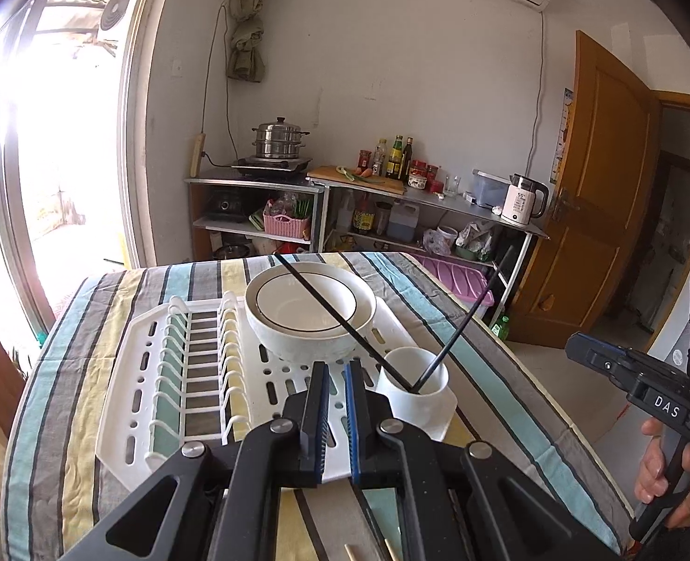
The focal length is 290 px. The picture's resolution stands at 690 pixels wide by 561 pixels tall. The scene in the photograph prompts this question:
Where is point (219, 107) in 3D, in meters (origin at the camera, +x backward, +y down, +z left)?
(-1.298, -0.994, 0.702)

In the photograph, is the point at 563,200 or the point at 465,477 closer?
the point at 465,477

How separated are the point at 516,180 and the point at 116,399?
1527 mm

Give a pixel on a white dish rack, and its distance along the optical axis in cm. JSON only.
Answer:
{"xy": [175, 375], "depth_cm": 27.4}

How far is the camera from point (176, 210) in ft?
4.17

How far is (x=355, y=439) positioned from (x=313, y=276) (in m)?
0.32

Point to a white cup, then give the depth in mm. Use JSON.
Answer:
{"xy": [413, 410], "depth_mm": 247}

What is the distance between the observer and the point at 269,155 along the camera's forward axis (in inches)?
52.11

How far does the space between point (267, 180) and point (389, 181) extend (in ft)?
1.94

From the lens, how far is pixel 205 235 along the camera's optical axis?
1.54 m

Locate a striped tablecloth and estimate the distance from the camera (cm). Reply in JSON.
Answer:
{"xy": [507, 380], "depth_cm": 35.8}

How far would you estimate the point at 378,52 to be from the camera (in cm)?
126.6

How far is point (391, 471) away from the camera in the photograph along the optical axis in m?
0.06

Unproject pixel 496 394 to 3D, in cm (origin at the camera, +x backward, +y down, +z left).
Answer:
(-33.4, 15.4, -21.1)

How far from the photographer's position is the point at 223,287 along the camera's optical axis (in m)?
0.45

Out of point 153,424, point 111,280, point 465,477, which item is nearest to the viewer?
point 465,477

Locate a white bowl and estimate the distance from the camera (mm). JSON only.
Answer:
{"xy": [309, 317], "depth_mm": 349}

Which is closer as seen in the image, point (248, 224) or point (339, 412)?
point (339, 412)

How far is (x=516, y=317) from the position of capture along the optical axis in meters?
1.49

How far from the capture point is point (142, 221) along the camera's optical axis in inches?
43.14

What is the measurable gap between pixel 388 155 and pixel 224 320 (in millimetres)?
1463
